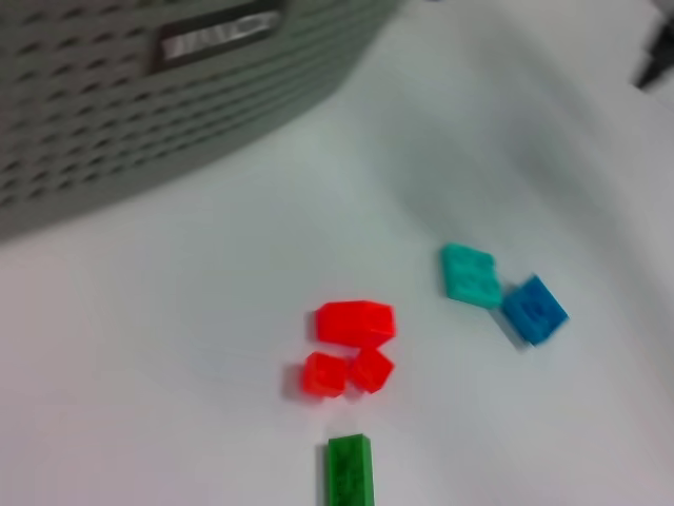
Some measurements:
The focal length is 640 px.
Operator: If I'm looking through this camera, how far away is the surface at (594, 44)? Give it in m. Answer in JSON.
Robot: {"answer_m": 0.621}
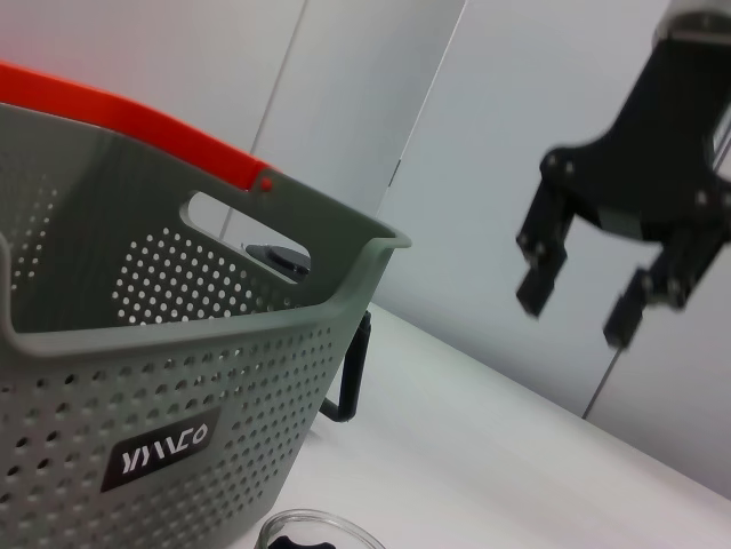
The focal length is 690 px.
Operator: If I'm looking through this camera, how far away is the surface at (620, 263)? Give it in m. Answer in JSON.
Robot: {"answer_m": 0.935}
